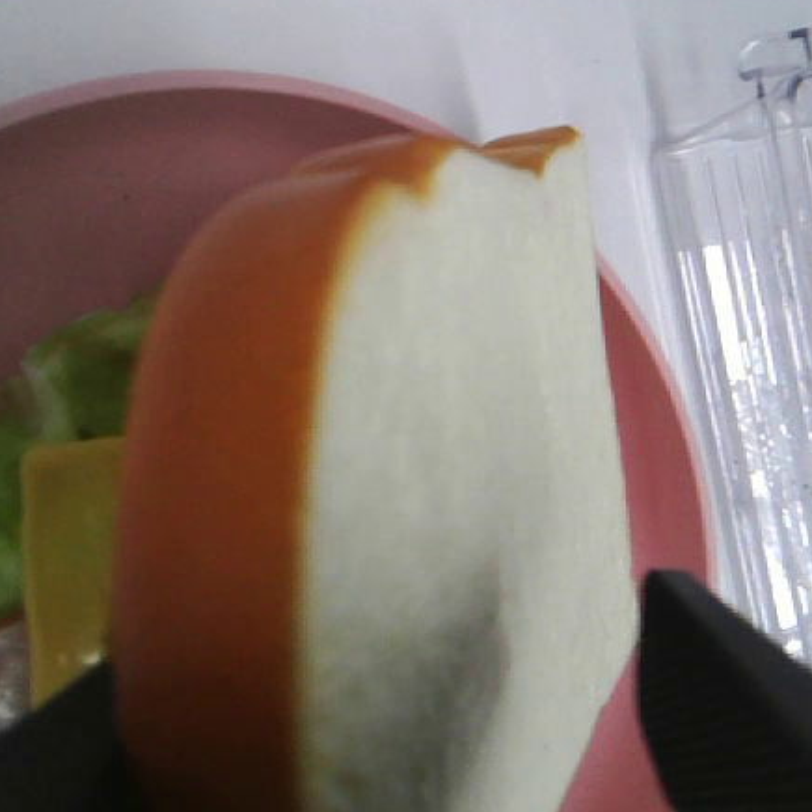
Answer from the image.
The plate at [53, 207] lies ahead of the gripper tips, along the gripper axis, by 0.068 m.
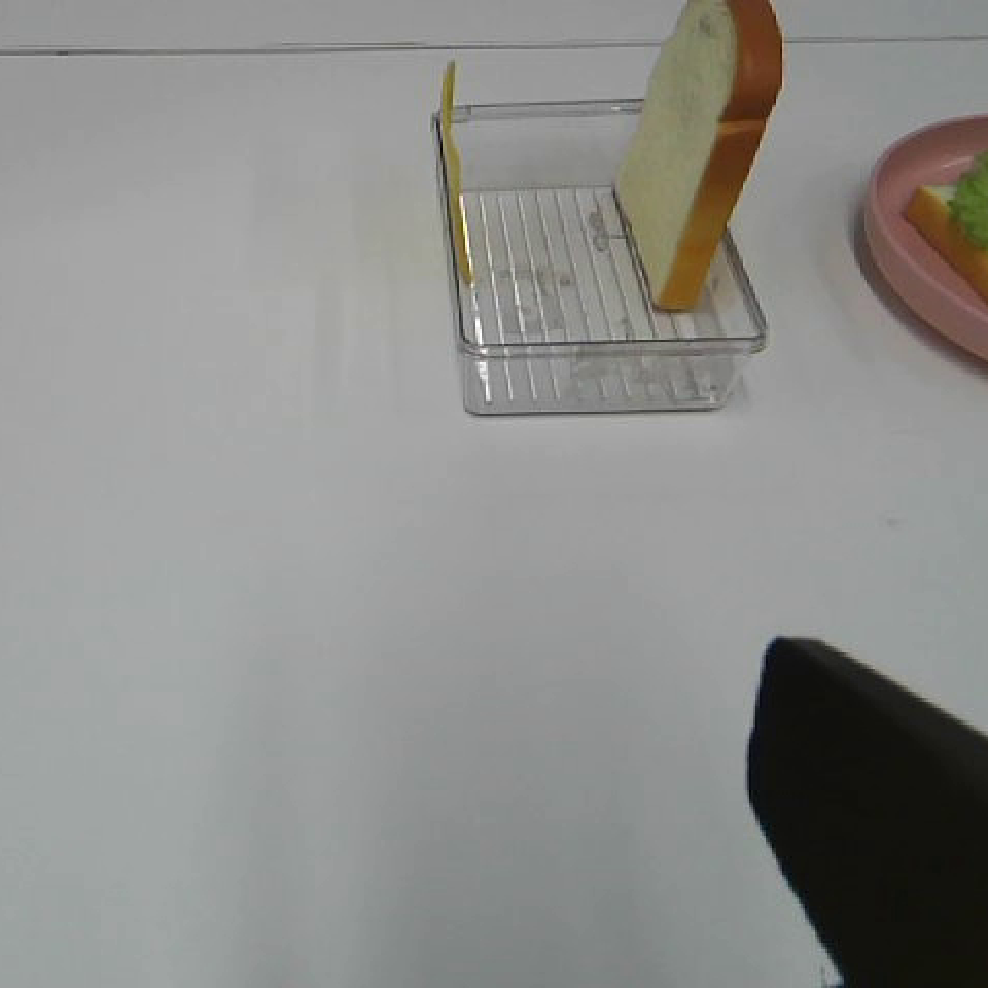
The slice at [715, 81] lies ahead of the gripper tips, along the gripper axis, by 0.372 m.
